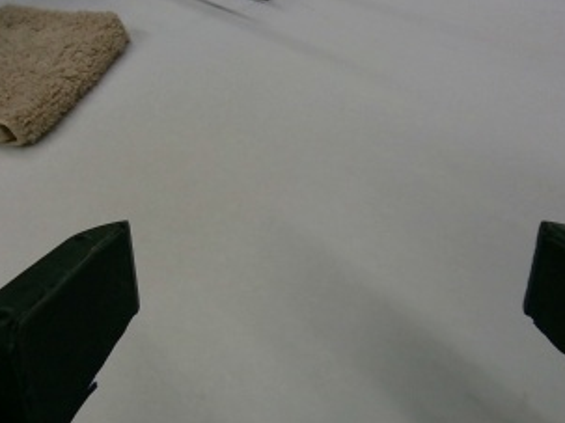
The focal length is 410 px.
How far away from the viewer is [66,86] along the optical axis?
0.869 feet

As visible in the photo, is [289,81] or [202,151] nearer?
[202,151]

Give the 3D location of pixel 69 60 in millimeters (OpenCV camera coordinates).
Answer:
(-144, -103, 276)

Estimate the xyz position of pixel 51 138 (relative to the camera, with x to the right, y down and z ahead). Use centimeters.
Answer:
(-14.5, -4.6, 25.6)

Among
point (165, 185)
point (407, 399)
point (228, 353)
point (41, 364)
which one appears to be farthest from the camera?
point (165, 185)

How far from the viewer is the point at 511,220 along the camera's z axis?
164mm

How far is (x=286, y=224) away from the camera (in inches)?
7.23

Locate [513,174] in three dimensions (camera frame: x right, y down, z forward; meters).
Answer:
(0.103, -0.017, 0.176)

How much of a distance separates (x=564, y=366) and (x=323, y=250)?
0.302ft

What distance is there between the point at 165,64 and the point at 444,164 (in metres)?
0.20

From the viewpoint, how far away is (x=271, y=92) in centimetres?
24.2

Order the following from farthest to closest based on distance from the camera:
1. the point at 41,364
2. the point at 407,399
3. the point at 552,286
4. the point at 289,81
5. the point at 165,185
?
the point at 289,81 → the point at 165,185 → the point at 407,399 → the point at 552,286 → the point at 41,364

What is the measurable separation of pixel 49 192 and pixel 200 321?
12.6 cm

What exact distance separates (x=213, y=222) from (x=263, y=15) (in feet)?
0.61

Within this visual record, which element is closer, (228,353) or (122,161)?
(228,353)

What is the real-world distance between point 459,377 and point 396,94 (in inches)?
5.86

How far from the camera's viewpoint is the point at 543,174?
0.17 meters

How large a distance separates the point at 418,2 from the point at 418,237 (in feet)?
0.62

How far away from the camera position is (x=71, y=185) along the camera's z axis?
226 mm

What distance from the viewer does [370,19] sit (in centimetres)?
26.9

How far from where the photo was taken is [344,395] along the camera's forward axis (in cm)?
13.7

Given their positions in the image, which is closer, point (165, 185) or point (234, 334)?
point (234, 334)

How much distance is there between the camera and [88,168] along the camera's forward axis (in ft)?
0.76
